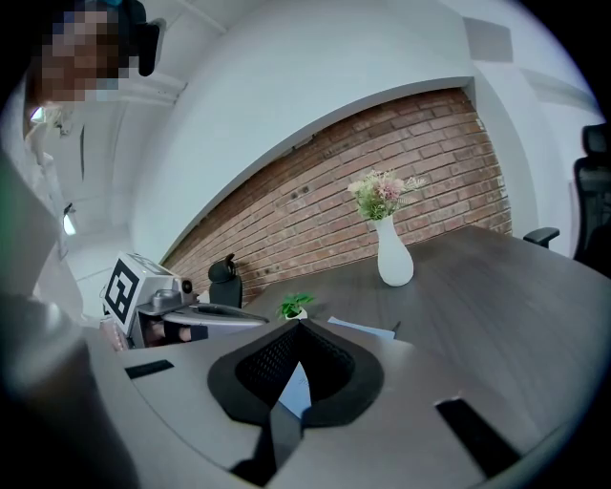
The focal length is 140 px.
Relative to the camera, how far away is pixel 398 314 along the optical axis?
10.60 inches

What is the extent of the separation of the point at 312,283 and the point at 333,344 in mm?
604

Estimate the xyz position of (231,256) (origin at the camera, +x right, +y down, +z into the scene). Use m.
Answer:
(-0.461, 0.056, 0.845)

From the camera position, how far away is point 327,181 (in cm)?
66.1

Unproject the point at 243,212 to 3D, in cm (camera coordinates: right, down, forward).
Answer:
(-39.6, -22.8, 87.7)

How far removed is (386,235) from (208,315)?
412mm

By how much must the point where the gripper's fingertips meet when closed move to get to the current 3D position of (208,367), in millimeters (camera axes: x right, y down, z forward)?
(-31, -6, -66)

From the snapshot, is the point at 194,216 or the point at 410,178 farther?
the point at 194,216

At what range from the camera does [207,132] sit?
0.671 m

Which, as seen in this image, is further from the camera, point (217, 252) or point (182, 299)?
point (217, 252)

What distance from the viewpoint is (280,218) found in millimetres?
800

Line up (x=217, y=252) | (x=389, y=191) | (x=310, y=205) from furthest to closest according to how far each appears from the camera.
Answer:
(x=217, y=252) → (x=310, y=205) → (x=389, y=191)

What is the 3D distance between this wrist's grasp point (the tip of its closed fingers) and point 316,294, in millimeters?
451

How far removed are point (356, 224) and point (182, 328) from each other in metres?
0.697

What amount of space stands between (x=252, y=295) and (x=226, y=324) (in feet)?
3.372

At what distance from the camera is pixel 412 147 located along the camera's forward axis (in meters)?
0.477

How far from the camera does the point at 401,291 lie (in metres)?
0.335

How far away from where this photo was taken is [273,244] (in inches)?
33.78

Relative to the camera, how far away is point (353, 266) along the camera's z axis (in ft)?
2.132

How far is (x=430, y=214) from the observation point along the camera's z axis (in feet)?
1.717

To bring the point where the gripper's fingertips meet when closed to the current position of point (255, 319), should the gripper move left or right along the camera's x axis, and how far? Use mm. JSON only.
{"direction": "left", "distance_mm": 45}

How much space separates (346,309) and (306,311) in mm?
134

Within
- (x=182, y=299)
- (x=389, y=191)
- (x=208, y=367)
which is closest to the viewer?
(x=208, y=367)

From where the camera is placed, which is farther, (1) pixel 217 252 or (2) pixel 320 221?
(1) pixel 217 252

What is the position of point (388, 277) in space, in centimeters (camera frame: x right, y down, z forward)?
(24.0, 8.6, 37.6)

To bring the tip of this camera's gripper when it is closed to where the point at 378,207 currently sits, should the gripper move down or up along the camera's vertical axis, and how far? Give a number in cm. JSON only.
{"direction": "up", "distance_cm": 14.7}
